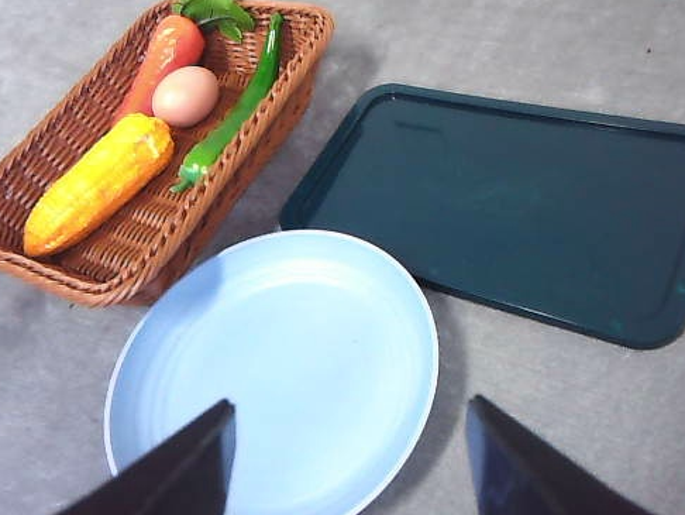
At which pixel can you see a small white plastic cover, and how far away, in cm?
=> I can't tell, because I don't see any small white plastic cover.
fingertips to the flat black tray located at (x=522, y=208), forward component along the tool axis only in cm?
=> About 28.7 centimetres.
Locate the plate with one point.
=> (x=275, y=380)
